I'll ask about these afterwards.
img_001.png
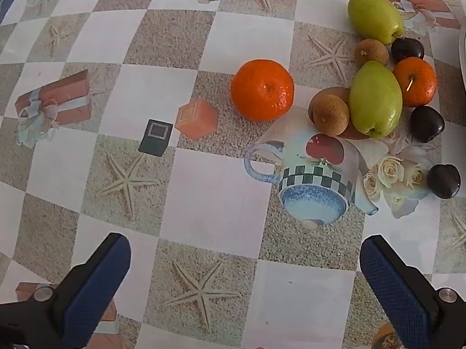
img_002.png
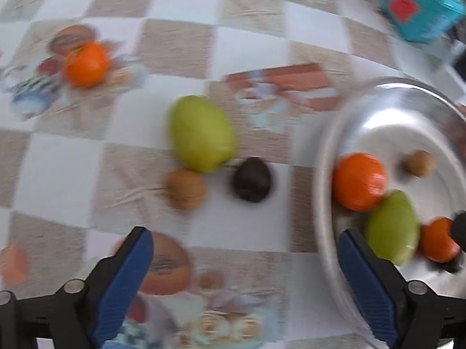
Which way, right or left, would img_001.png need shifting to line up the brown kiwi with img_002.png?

left

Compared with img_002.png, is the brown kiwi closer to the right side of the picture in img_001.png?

yes

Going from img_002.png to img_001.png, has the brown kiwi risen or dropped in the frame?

risen

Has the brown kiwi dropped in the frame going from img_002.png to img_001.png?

no

